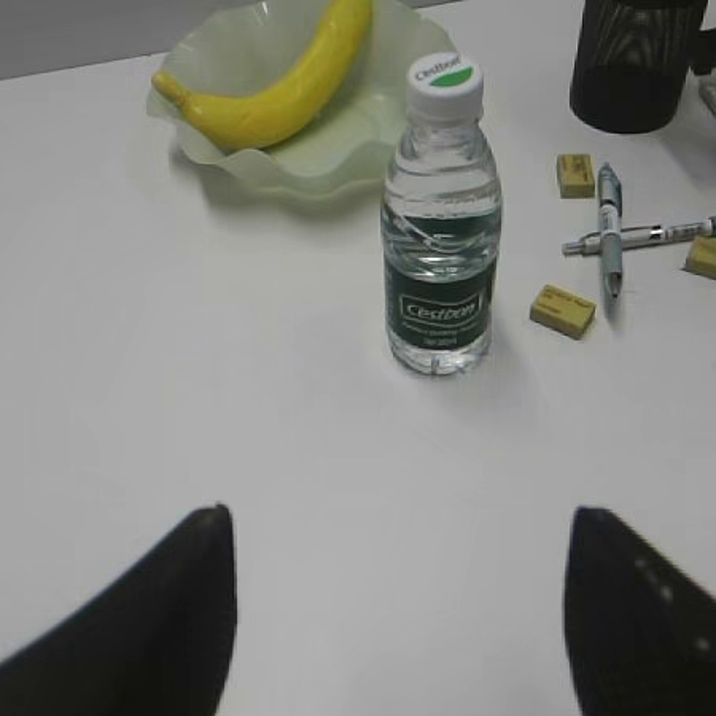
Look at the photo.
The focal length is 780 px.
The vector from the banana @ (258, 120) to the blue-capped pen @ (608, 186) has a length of 241 mm.
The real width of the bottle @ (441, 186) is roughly 54 mm.
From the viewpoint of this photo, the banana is 545 mm away.
